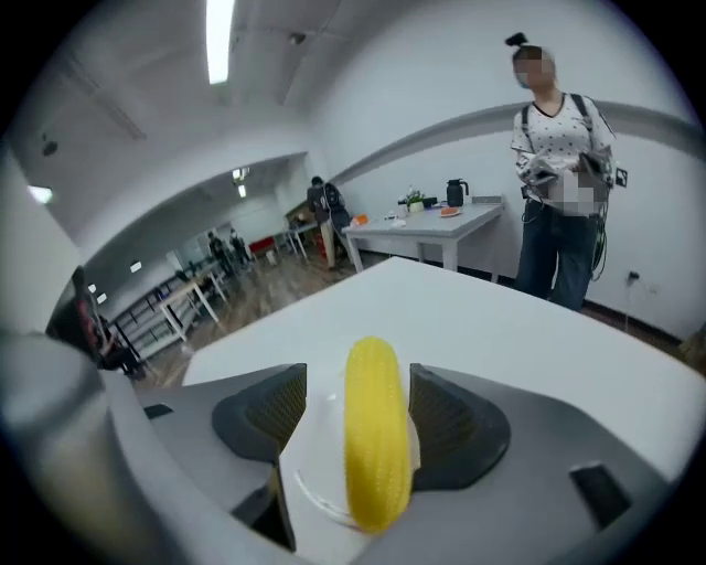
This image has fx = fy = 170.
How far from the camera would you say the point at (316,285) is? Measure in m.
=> 2.36 m
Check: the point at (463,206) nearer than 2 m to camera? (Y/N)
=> Y
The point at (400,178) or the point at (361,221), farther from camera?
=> the point at (400,178)
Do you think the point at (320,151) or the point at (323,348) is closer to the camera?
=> the point at (323,348)
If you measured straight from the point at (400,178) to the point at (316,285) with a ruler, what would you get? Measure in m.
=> 1.78 m
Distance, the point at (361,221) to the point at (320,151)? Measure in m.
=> 2.36 m
